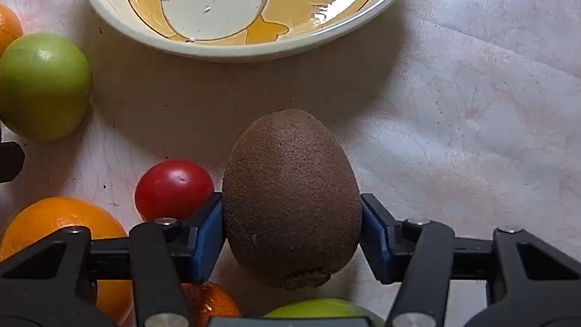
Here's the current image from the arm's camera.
Operator: If the gripper fingers can only open to 30 mm, is the kiwi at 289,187 too wide to fit between them? Write 1 for yes and 0 for no.
Robot: 1
Operator: To place the kiwi at the red tomato at 174,189, which direction across the image would it travel, left or right?
Robot: left
